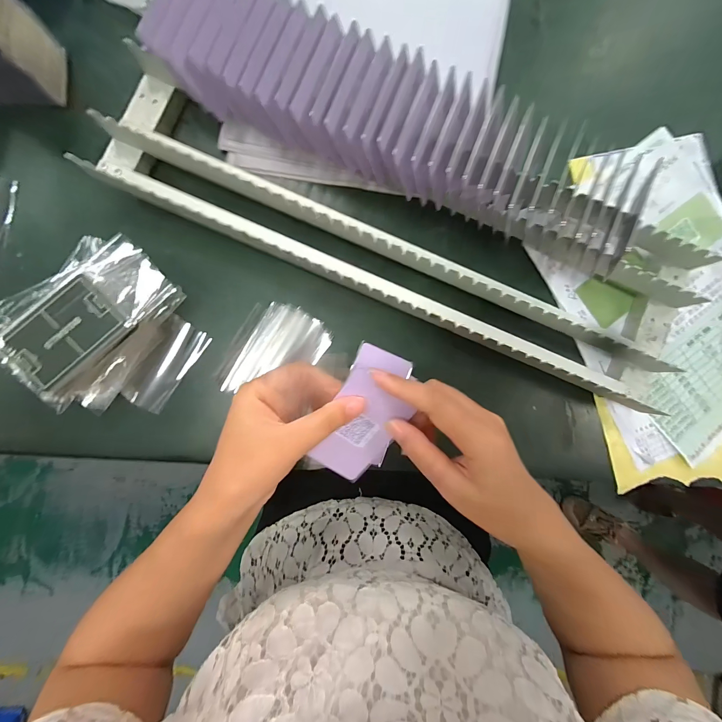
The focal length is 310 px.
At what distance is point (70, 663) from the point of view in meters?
0.231

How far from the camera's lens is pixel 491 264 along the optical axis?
1.054 ft

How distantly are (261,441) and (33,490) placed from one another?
1286 mm

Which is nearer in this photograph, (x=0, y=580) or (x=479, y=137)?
(x=479, y=137)

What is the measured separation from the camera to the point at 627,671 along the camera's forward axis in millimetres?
250

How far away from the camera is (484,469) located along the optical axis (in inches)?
7.58

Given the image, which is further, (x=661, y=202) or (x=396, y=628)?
(x=661, y=202)

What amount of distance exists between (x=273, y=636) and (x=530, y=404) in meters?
0.293

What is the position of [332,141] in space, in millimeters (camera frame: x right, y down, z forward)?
(-22, -172, 243)

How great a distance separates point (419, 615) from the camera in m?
0.235

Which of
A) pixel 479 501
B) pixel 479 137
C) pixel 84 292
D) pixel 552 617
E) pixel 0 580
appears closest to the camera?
pixel 479 501

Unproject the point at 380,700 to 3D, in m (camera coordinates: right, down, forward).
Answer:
(0.012, 0.212, 0.194)

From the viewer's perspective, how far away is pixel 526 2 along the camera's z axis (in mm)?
324

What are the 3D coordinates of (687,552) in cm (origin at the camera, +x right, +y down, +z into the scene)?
(113.5, 66.8, 108.2)

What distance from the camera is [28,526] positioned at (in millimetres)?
983

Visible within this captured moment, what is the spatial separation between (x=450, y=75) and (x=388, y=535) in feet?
1.633

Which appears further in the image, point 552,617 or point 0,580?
point 0,580

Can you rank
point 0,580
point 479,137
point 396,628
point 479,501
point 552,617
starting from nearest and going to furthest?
point 479,501, point 396,628, point 552,617, point 479,137, point 0,580

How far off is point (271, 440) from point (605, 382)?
12.34 inches

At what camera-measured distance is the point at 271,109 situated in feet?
0.795

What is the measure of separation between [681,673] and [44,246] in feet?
2.151

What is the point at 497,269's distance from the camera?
12.61 inches

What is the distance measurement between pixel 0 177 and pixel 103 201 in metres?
0.099
